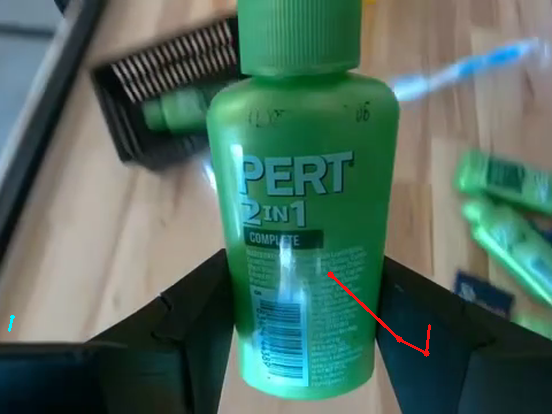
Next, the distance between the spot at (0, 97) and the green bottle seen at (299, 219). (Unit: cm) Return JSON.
{"value_cm": 187.3}

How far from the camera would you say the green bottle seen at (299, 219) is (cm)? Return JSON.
{"value_cm": 7.6}

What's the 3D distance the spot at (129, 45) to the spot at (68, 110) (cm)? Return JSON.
{"value_cm": 10.0}

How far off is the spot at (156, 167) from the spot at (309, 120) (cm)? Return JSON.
{"value_cm": 28.8}

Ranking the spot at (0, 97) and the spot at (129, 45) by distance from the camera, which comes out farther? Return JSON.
{"value": "spot at (0, 97)"}

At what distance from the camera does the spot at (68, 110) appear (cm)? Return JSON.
{"value_cm": 37.7}

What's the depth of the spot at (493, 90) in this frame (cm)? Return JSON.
{"value_cm": 37.4}

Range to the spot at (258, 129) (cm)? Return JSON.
{"value_cm": 7.0}

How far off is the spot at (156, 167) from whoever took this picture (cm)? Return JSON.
{"value_cm": 33.2}

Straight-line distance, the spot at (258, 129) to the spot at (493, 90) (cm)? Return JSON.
{"value_cm": 38.9}

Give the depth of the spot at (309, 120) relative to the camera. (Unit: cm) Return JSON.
{"value_cm": 6.9}

